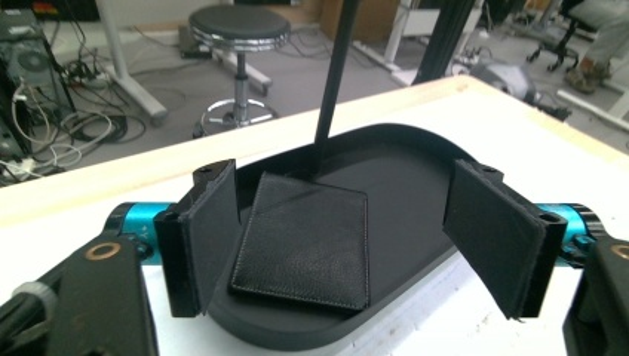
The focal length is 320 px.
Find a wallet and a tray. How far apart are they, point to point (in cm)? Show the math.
Wallet: pixel (301, 239), depth ≈ 24.4 cm
Tray: pixel (414, 184), depth ≈ 34.0 cm
Difference in the image plane ≈ 12.2 cm
Depth difference = 34.0 − 24.4 = 9.6 cm
Straight-line distance = √(difference in the image plane² + depth difference²) = √(12.2² + 9.6²) = 15.5 cm
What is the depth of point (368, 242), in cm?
27.5
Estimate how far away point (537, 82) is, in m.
2.423
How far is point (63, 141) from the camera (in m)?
1.217
